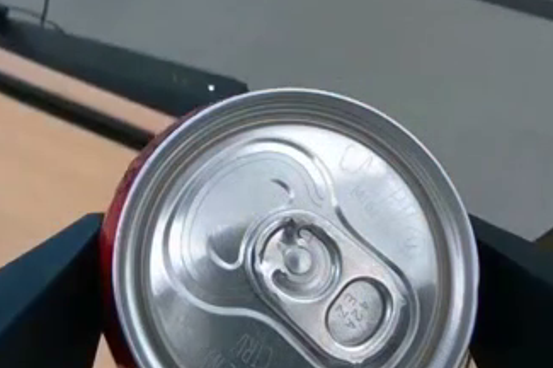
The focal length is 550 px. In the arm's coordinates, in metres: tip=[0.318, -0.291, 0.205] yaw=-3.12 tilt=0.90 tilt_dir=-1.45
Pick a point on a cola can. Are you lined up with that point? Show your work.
Cola can: at (291, 258)
Going straight down, the gripper lands at: (285, 233)
Error right in the image ≈ 0.002 m
Error up in the image ≈ -0.012 m
Image right, in the arm's axes = (cos(yaw), sin(yaw)) = (cos(-3.12), sin(-3.12)) = (-1.000, -0.022)
Image up, in the arm's axes = (-sin(yaw), cos(yaw)) = (0.022, -1.000)
Move = error right × image right + error up × image up = 0.002 × (-1.000, -0.022) + (-0.012) × (0.022, -1.000) = (-0.002, 0.012) m
Goal = tip + move = (0.318, -0.291) + (-0.002, 0.012) = (0.316, -0.279) m
Distance to move = √((-0.002)² + 0.012²) = 0.012 m
Lined up (within 0.02 m)? 0.012 < 0.02, so yes
